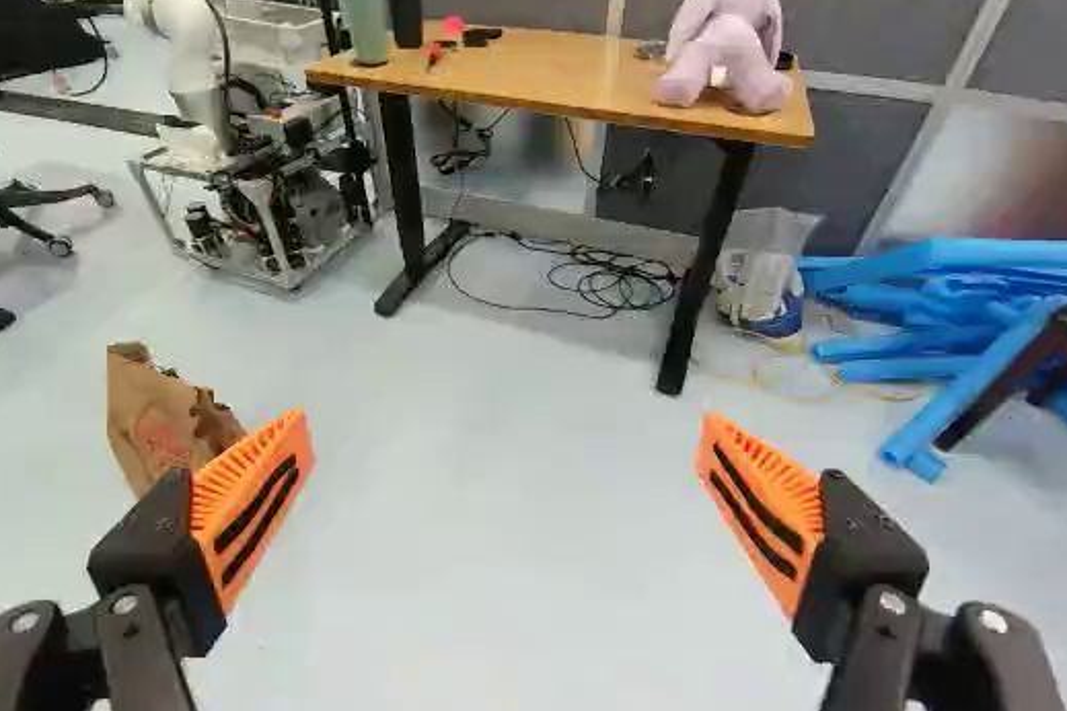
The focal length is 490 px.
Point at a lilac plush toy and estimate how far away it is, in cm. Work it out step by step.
Pixel: (730, 42)
Endpoints: (668, 34), (780, 45)
Size in pixels = √((780 − 668)² + (45 − 34)²) = 113 px
True size ≈ 21.1 cm
Depth = focal length × true size / size in pixels = 490 × 21.1 / 113 = 91.5 cm
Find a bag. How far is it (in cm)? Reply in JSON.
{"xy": [153, 412], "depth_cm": 97.0}
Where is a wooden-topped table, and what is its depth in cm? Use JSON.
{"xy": [547, 77], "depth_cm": 106.2}
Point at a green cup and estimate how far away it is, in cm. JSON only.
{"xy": [364, 17], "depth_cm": 103.5}
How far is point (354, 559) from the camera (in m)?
0.975
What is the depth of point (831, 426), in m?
1.223
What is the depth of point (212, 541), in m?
0.121
